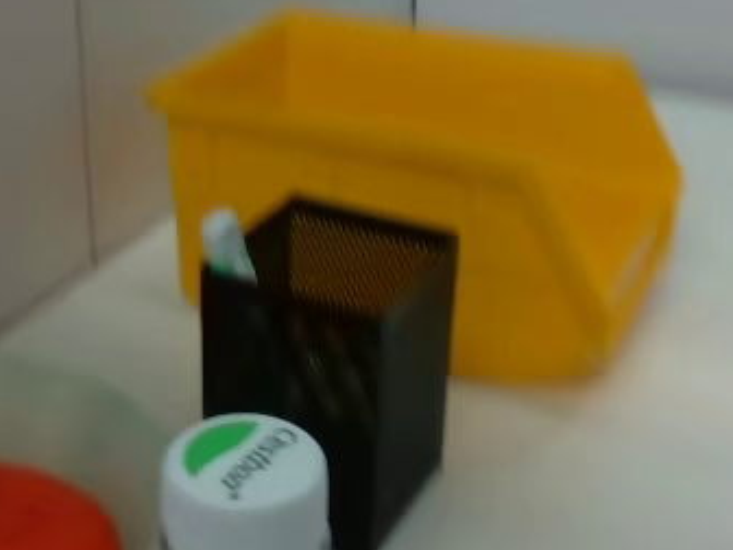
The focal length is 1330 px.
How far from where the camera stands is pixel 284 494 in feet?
0.816

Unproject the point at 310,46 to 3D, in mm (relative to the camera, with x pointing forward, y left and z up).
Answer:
(697, 29, 121)

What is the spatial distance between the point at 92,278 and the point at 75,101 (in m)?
0.097

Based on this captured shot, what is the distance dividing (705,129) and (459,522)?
45.1cm

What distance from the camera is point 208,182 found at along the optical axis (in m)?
0.611

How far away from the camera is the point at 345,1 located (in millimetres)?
894

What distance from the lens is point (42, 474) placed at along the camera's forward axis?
0.451m

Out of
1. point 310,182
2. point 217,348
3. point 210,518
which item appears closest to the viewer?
point 210,518

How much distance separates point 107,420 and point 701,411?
0.260 meters

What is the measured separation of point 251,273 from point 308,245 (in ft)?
0.186

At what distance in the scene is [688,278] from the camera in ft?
2.305

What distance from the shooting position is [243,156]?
1.950ft

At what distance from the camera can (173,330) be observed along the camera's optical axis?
0.640m

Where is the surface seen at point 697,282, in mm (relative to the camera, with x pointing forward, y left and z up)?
(701, -166, -3)

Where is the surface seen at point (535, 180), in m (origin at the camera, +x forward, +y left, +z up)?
(0.539, -0.067, 0.038)

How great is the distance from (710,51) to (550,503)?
1.660 ft

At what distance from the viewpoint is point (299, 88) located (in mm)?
708

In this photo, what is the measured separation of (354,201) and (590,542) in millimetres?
171

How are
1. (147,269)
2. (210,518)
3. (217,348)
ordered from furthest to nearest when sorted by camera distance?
1. (147,269)
2. (217,348)
3. (210,518)

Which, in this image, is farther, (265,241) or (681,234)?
(681,234)

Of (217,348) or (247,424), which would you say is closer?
(247,424)

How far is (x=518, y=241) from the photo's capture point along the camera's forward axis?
1.838ft

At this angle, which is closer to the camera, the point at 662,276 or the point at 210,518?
the point at 210,518
